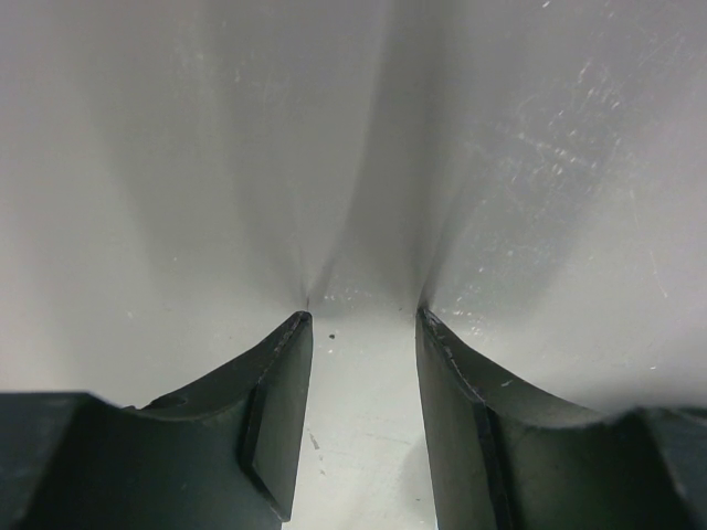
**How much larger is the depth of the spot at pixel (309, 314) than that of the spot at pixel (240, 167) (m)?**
0.032

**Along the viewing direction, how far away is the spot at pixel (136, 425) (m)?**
0.043

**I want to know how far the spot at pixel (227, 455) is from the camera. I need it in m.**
0.062

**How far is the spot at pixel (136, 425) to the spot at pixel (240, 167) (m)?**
0.088

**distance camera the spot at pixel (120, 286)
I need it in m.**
0.156

